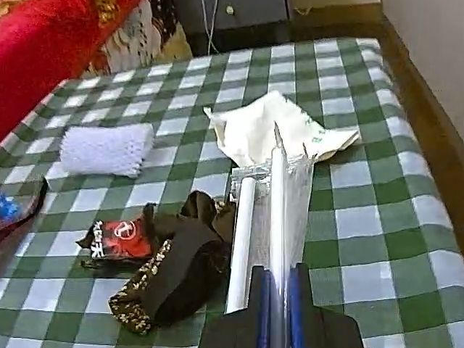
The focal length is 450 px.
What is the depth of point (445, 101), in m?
0.917
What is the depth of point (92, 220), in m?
0.368
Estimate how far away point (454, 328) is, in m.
0.234
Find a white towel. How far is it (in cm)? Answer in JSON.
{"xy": [90, 150], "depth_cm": 40.9}
